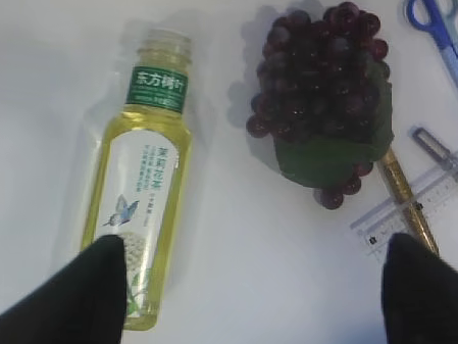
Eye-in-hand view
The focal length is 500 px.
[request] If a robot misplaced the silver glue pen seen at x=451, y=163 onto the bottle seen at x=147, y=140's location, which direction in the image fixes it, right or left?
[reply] right
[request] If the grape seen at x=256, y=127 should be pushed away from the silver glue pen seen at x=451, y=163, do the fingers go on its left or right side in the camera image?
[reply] right
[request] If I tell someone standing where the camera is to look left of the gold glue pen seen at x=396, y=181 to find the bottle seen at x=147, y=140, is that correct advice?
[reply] yes
